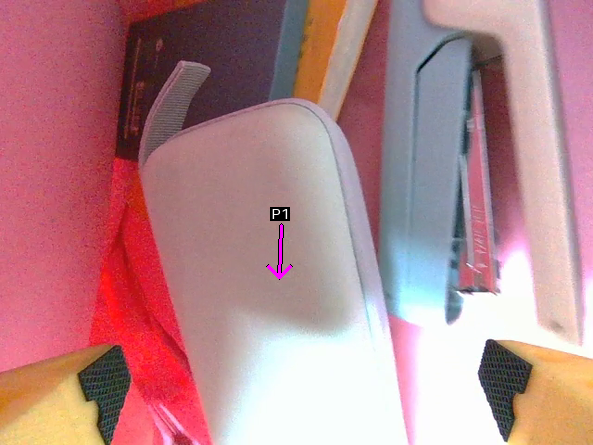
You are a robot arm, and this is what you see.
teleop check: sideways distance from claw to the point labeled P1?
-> 0.008 metres left
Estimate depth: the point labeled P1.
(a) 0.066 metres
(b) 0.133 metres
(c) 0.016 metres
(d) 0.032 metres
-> b
